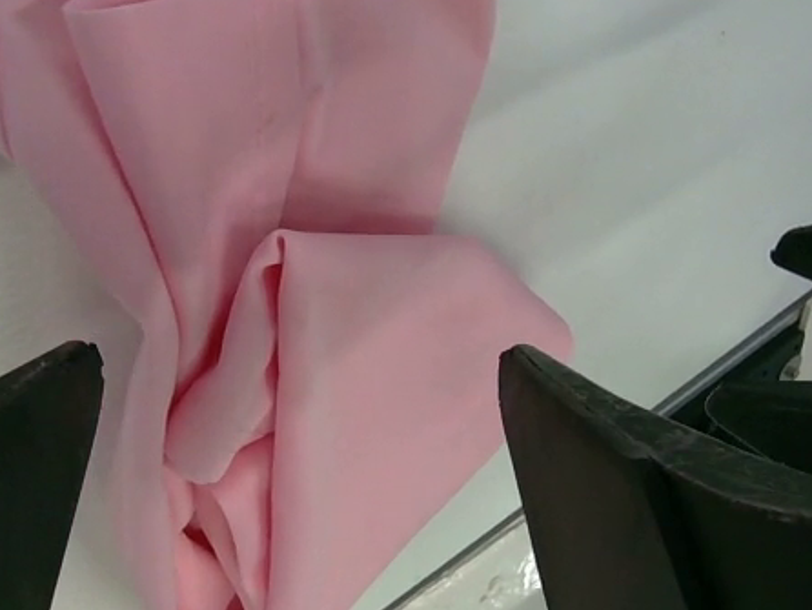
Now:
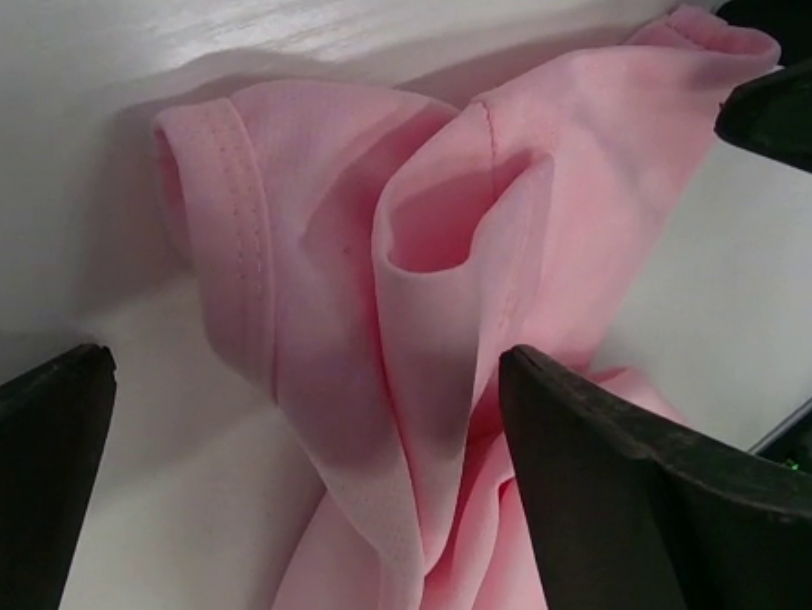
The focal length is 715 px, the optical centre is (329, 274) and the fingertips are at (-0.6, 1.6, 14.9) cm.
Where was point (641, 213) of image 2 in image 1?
[433, 68]
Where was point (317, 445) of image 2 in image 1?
[51, 196]
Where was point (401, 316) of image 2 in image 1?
[96, 57]
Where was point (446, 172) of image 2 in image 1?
out of view
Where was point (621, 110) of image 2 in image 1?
out of view
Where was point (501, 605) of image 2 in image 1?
[296, 405]
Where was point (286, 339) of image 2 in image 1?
[10, 94]
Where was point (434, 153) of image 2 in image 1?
out of view
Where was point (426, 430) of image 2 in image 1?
[155, 190]
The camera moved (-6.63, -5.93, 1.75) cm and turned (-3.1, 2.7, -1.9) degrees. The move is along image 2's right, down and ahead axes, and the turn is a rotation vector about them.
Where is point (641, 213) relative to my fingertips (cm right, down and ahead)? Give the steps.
Match in image 1: (433, 68)
Lens distortion: small
Without the rotation = (433, 68) rotated by (3.1, -2.7, 1.9) degrees = (408, 30)
Parallax in x = 408 - 641 = -233 px
Pixels from centre = 408 - 329 = 79 px
Depth = (focal length · move right - pixels from centre · move ahead) / parallax = (715 · (-6.63) - 79 · 1.75) / (-233) = (-4740.45 - 138.25) / (-233) = -4878.7 / (-233) = 20.9 cm
Right of the camera = (x - centre x) · depth / focal length = (641 - 329) · 20.9 / 715 = 9.1 cm
Down from the camera = (y - centre y) · depth / focal length = (213 - 274) · 20.9 / 715 = -1.8 cm
From the fingertips = (right, down, depth) - fingertips = (9.1, -1.8, 20.9) - (-0.6, 1.6, 14.9) = (9.7, -3.4, 6.0) cm
Between the fingers? no
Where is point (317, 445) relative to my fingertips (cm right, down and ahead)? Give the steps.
Match in image 1: (51, 196)
Lens distortion: small
Without the rotation = (51, 196) rotated by (3.1, -2.7, 1.9) degrees = (13, 145)
Parallax in x = 13 - 317 = -304 px
Pixels from centre = 13 - 329 = -316 px
Depth = (focal length · move right - pixels from centre · move ahead) / parallax = (715 · (-6.63) - (-316) · 1.75) / (-304) = (-4740.45 - (-553)) / (-304) = -4187.45 / (-304) = 13.8 cm
Right of the camera = (x - centre x) · depth / focal length = (317 - 329) · 13.8 / 715 = -0.2 cm
Down from the camera = (y - centre y) · depth / focal length = (445 - 274) · 13.8 / 715 = 3.3 cm
From the fingertips = (right, down, depth) - fingertips = (-0.2, 3.3, 13.8) - (-0.6, 1.6, 14.9) = (0.4, 1.7, -1.1) cm
Between the fingers? yes
